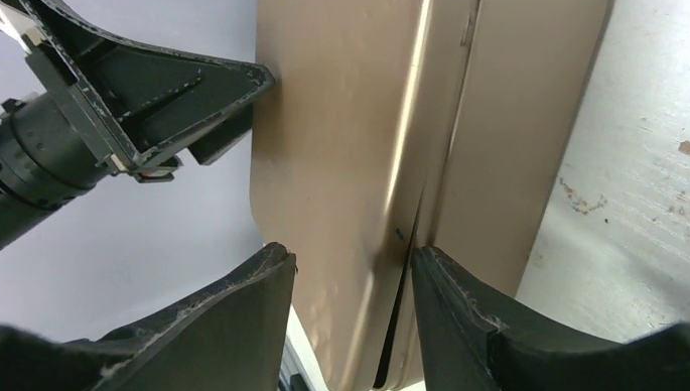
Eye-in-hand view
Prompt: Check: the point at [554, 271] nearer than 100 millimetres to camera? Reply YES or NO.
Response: NO.

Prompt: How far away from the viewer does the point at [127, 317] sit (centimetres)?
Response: Somewhere near 57.9 centimetres.

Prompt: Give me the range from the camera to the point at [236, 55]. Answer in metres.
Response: It's 0.490 metres away.

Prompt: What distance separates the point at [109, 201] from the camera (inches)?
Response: About 19.7 inches.

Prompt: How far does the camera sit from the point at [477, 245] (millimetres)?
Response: Looks like 159 millimetres.

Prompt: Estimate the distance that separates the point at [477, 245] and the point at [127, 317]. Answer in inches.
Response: 21.9 inches or so.

